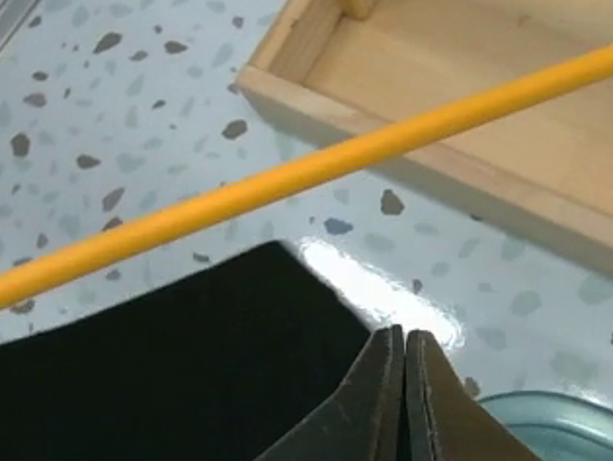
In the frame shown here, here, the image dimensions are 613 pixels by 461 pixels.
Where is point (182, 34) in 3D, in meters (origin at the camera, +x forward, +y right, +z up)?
(0.604, -0.092, 0.148)

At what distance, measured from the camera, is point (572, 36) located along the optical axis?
49.5cm

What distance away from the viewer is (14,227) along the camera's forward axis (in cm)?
59.3

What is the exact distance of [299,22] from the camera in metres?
0.515

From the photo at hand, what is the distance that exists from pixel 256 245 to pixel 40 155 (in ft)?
0.645

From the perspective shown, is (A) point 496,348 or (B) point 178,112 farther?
(B) point 178,112

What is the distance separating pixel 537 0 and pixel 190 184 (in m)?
0.272

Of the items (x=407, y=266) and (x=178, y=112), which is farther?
(x=178, y=112)

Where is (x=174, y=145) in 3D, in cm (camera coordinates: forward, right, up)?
(57.2, -9.3, 6.1)

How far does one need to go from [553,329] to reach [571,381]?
0.033m

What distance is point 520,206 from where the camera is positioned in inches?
16.63

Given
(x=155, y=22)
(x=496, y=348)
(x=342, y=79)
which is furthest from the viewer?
(x=155, y=22)

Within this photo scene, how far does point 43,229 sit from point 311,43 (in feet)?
0.773

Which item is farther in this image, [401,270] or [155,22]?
[155,22]

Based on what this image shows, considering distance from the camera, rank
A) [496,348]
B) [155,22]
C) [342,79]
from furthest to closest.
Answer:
[155,22]
[342,79]
[496,348]

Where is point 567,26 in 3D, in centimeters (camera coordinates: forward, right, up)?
(49.9, 17.4, 13.7)

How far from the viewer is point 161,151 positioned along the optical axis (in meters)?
0.575

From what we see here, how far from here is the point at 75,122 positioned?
0.608 metres

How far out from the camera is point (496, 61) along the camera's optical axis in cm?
50.6

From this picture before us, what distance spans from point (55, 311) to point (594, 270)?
0.365 meters

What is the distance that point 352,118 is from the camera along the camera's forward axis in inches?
18.64

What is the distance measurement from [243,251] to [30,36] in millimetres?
274

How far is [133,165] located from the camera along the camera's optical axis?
0.578 meters
